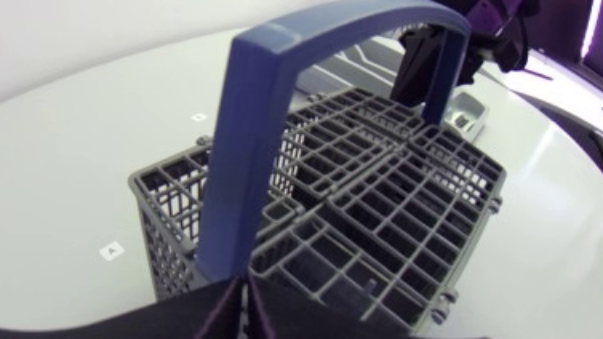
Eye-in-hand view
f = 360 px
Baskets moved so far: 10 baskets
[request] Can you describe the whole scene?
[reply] A grey plastic cutlery basket with a grid top and a blue arched handle sits on a pale, glossy tabletop. Dark gripper parts show at the bottom edge, and black and purple equipment is visible at the upper right. A few small white markers lie on the table to the left.
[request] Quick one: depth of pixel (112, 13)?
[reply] 21.1 inches
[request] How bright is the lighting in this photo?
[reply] The scene is brightly lit, with the pale tabletop catching a strong glare on the right.
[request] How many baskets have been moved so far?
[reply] 10 baskets
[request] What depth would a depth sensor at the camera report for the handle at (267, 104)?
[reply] 3.7 inches
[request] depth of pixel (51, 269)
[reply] 9.1 inches
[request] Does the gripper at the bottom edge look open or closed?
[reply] It looks closed or nearly closed, with its dark fingertips close together at the bottom of the view.
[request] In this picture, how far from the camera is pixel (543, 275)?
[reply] 13.3 inches
